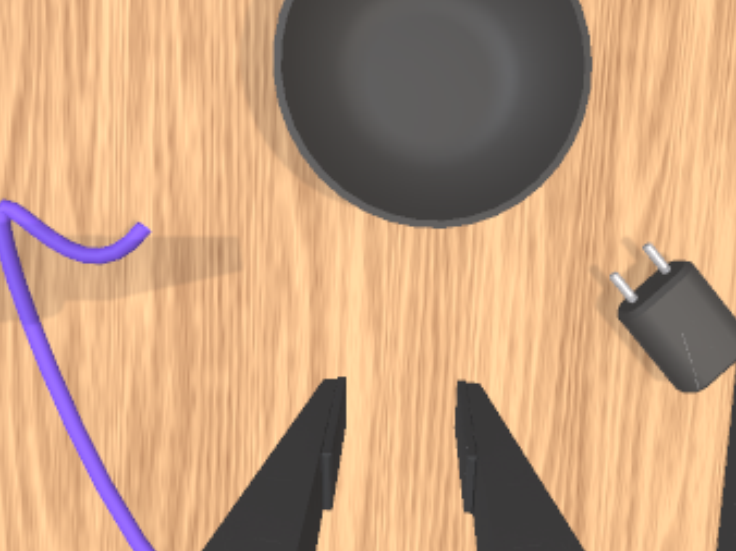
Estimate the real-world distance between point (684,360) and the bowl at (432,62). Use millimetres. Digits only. 163
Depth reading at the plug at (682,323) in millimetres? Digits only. 289
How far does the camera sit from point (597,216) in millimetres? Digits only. 306
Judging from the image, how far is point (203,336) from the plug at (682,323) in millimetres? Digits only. 201
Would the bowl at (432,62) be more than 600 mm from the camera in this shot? no
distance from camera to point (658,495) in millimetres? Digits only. 321
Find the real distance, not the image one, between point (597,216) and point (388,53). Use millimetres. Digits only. 114
